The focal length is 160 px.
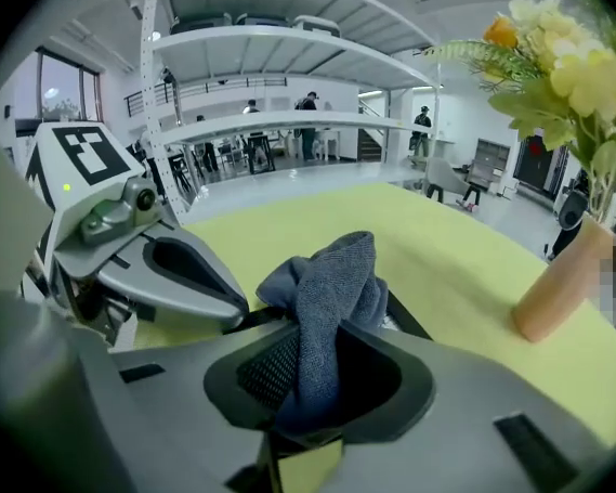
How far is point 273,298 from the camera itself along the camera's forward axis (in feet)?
0.43

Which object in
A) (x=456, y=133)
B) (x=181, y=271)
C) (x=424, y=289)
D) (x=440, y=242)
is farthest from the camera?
(x=456, y=133)

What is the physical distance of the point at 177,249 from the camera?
11.8 centimetres

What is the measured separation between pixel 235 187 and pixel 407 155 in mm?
1929

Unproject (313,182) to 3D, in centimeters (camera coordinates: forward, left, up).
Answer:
(101.8, -3.2, 41.5)

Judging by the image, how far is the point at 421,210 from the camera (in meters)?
0.32

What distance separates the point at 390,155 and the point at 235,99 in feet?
19.93

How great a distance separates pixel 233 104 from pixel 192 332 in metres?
7.17

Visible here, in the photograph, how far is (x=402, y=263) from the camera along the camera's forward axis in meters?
0.20

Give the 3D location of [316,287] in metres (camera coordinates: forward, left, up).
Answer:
(0.104, -0.005, -0.027)

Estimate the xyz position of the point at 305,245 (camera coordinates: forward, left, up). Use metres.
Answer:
(0.248, 0.003, 0.002)

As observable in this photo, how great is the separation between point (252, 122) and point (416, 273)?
2.593 ft

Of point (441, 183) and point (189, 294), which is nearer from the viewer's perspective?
point (189, 294)

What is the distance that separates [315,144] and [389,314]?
4.72 metres

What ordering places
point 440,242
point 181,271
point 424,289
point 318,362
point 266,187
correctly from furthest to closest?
point 266,187 → point 440,242 → point 424,289 → point 181,271 → point 318,362

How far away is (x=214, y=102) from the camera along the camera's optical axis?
414.8 centimetres

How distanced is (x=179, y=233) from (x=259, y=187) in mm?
934

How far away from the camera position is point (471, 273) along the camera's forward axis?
16.3 centimetres

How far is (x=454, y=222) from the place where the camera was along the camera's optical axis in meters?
0.27

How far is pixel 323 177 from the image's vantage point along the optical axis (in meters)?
1.13

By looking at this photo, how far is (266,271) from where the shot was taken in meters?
0.21

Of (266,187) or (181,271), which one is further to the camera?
(266,187)

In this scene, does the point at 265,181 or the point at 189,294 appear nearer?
the point at 189,294
